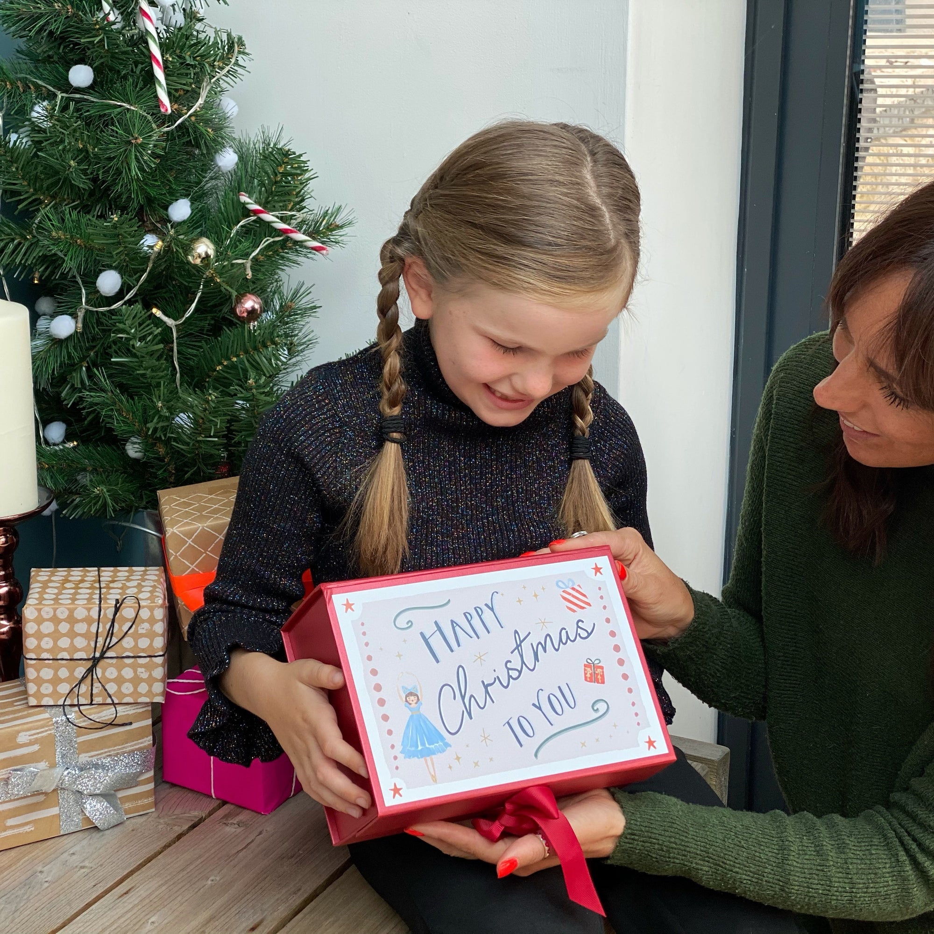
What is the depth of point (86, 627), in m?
1.083
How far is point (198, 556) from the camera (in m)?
1.206
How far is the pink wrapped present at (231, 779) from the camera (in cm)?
114.2
